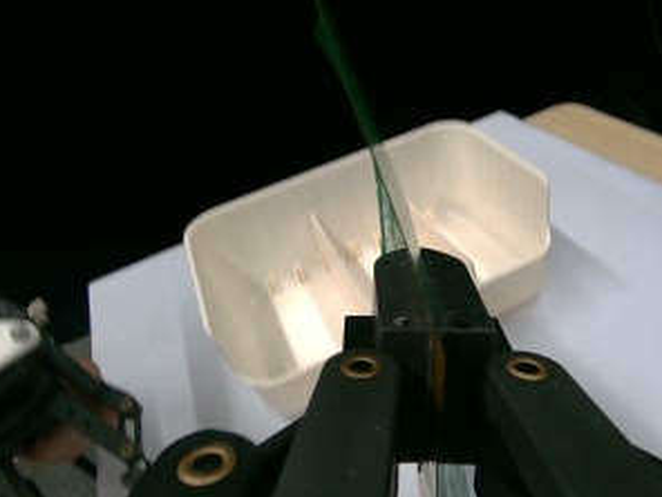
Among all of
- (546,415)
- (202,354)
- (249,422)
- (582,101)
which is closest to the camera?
(546,415)

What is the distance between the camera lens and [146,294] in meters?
0.467

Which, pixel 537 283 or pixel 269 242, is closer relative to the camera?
pixel 537 283

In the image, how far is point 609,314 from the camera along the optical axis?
1.057 ft

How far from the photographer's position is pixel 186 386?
0.370 m

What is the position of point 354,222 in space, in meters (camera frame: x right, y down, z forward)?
(0.021, -0.022, 0.416)

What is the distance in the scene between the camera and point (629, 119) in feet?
4.373

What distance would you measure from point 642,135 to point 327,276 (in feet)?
1.283

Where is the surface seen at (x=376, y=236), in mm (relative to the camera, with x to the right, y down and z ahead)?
(41, -11, 430)

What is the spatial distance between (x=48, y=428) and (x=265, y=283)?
188 millimetres

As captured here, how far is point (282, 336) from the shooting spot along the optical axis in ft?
1.255

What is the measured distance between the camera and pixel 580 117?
57.4 centimetres

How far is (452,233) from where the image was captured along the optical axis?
1.389ft

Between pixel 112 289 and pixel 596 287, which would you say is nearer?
pixel 596 287

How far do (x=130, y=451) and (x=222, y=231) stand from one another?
173 millimetres

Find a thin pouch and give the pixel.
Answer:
(385, 193)

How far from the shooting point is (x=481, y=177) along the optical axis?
387 millimetres

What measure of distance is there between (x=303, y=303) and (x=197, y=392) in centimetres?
10.5
